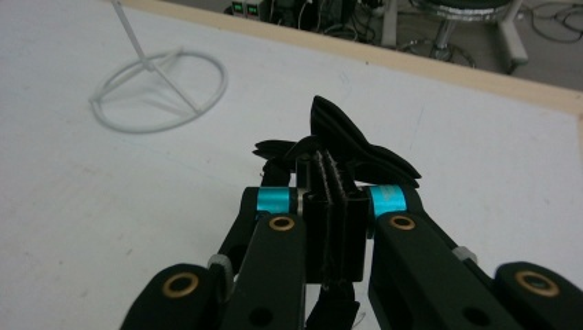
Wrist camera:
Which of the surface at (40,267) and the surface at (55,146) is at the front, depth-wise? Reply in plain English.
The surface at (40,267) is closer to the camera.

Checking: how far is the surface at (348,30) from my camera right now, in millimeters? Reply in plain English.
Estimated at 1665 mm.

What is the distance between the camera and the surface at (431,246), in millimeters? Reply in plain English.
About 62 mm.

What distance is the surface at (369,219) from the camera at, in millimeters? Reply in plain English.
83 mm.

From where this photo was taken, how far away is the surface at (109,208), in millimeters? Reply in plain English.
Estimated at 225 mm.

